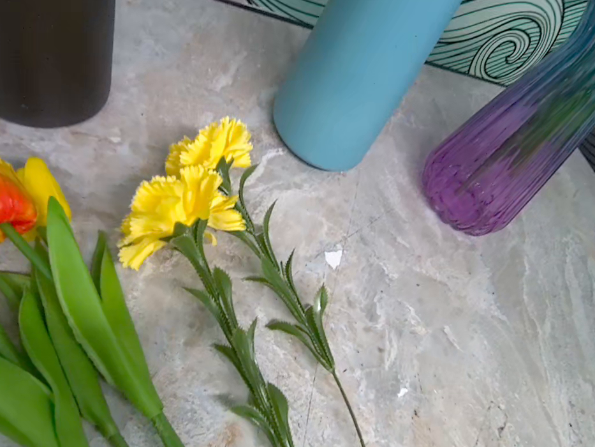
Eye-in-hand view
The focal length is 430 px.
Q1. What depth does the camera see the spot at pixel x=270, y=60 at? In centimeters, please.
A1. 48.1

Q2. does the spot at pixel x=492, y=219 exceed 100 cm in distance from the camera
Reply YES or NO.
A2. NO.

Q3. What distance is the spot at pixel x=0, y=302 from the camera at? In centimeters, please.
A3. 23.9

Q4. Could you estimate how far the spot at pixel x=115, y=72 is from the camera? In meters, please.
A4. 0.376

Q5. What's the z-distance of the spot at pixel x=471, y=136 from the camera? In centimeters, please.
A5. 41.9

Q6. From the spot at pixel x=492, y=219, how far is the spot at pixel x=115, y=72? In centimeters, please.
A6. 37.7

